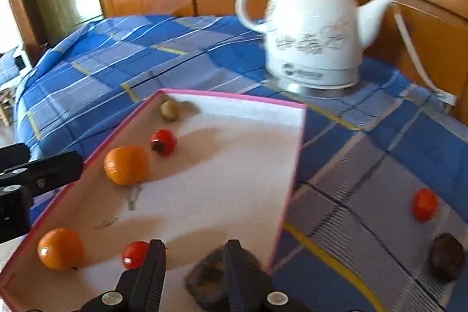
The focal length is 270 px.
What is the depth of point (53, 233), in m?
0.190
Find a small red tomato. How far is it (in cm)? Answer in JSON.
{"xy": [424, 202], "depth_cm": 17.4}
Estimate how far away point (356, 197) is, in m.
0.208
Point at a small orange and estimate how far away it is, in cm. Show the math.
Pixel: (125, 165)
Edges: (104, 170), (148, 162)
Size in pixels = √((148 - 104)² + (170 - 162)²) = 45 px
Physical size ≈ 4.3 cm
Distance from the camera = focal length × physical size / size in pixels = 270 × 4.3 / 45 = 25.8 cm
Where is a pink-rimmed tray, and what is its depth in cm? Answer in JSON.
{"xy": [225, 183], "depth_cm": 24.5}
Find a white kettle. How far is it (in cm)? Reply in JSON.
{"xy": [317, 31], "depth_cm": 27.1}
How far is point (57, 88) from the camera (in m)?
0.501
